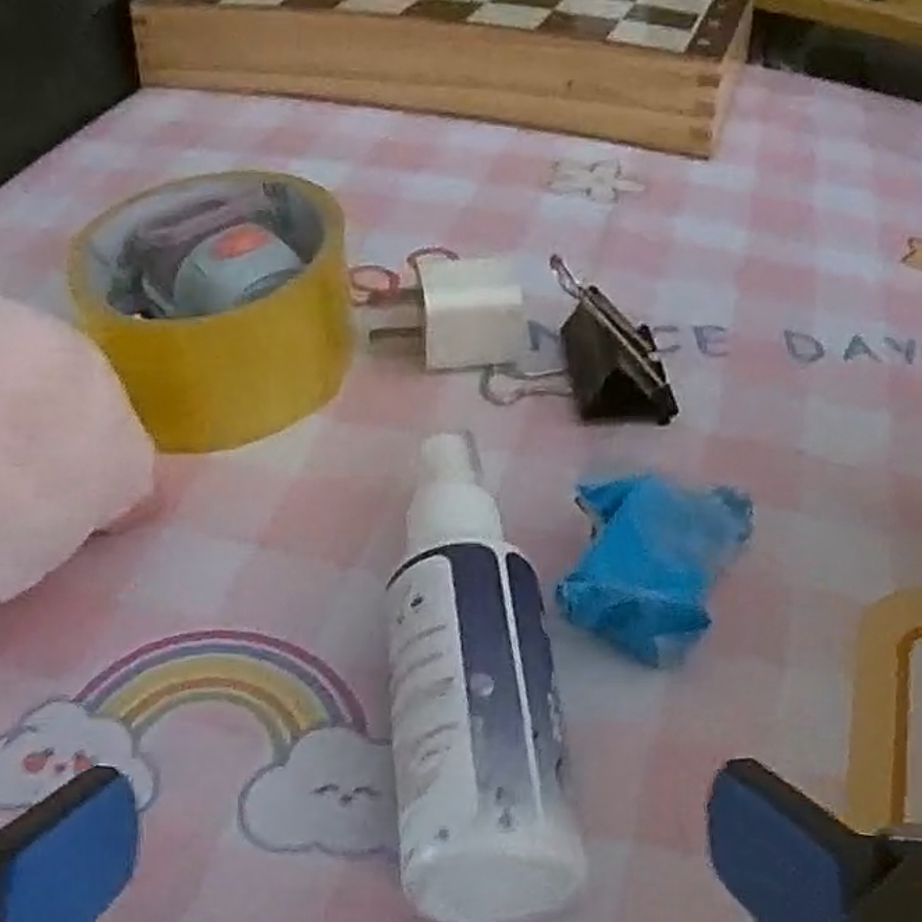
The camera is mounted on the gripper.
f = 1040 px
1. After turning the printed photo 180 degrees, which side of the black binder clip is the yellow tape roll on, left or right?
right
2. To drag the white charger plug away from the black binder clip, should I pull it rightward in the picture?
no
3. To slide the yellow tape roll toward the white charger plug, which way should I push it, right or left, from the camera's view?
right
